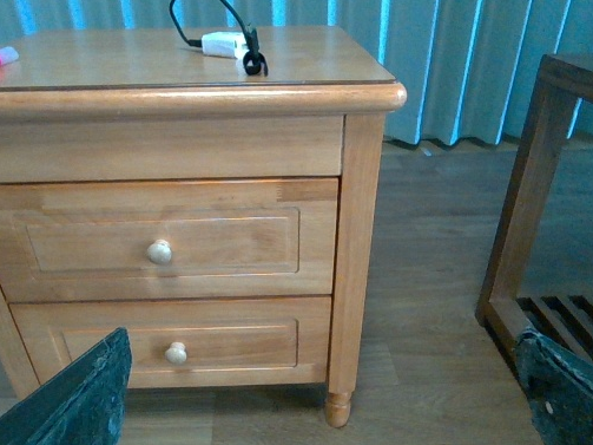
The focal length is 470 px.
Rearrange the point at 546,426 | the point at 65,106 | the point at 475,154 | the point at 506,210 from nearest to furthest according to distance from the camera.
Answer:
the point at 546,426 < the point at 65,106 < the point at 506,210 < the point at 475,154

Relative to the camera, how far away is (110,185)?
45.1cm

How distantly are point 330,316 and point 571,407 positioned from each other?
481 mm

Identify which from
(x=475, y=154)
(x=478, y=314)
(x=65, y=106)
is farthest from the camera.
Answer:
(x=475, y=154)

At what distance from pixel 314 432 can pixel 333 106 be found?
0.48 metres

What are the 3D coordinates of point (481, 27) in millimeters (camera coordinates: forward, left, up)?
(1417, -546, 575)

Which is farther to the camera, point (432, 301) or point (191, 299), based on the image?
point (432, 301)

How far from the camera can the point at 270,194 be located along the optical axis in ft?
1.53

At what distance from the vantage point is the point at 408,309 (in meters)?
0.90

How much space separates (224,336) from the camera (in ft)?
1.84

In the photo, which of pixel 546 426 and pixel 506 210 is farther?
pixel 506 210

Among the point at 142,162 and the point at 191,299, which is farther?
the point at 191,299

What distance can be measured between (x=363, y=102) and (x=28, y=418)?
38.6 cm

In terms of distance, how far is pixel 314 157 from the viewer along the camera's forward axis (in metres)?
0.45

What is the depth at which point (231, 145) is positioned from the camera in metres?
0.44

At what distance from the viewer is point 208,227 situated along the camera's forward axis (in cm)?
48.1

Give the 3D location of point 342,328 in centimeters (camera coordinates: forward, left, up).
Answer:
(56.5, -5.5, -12.8)

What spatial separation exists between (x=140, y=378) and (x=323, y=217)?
32.6cm

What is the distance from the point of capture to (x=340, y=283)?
1.734 feet

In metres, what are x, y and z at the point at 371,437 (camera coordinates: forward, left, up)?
(0.665, -0.108, -0.307)

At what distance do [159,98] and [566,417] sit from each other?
0.39 metres

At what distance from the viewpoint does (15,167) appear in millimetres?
437

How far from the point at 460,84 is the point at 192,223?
3.990 ft
